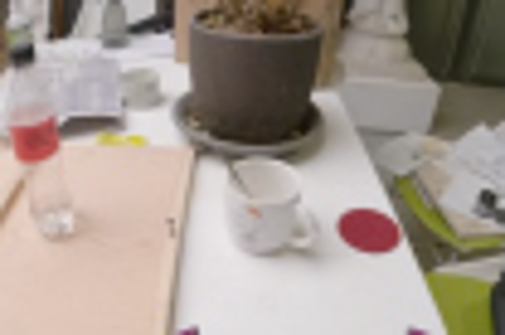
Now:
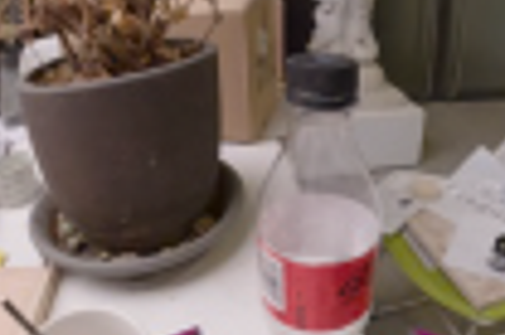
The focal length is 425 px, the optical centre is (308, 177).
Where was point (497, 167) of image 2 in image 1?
[492, 142]
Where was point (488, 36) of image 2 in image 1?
out of view
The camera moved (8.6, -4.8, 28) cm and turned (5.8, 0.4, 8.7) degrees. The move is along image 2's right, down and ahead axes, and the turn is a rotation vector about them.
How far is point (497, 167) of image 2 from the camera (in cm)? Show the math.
Match in image 1: (492, 142)
Lens distortion: too large to triangulate
Depth by eye ≈ 109.2 cm
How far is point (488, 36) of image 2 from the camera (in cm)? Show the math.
Match in image 1: out of view, so can't triangulate
Depth by eye ≈ 317.7 cm
